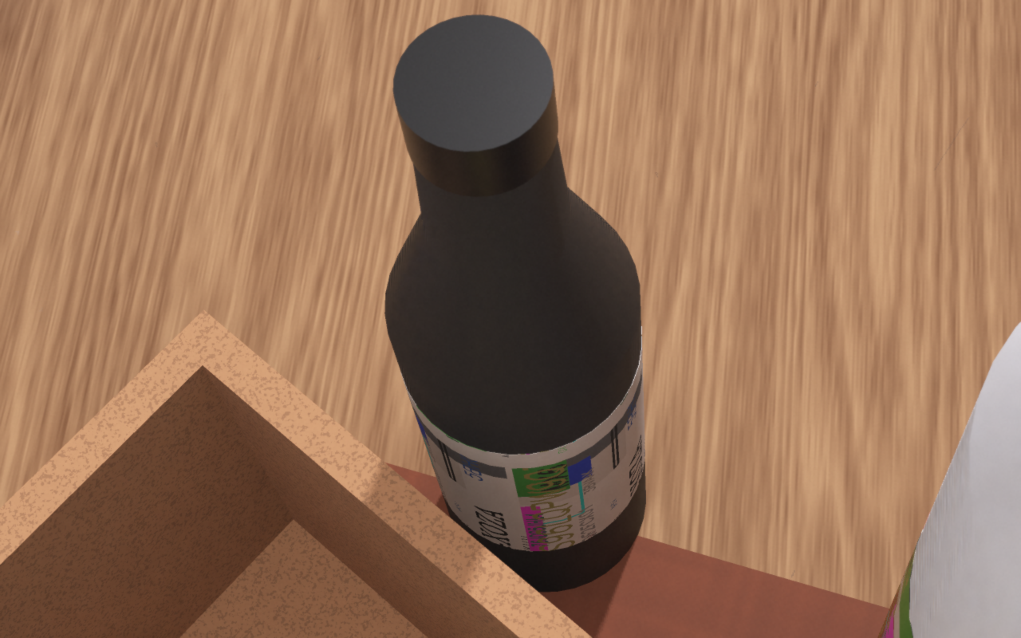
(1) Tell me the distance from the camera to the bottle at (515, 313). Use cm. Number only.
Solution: 37.5
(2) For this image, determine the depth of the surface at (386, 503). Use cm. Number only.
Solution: 41.1
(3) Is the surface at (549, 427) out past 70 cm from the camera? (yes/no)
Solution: no
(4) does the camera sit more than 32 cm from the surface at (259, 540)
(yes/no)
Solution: yes
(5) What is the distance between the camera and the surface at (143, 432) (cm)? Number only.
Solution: 42.8
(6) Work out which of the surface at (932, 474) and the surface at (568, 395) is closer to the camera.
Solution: surface at (568, 395)
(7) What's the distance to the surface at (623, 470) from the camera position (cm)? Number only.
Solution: 46.3
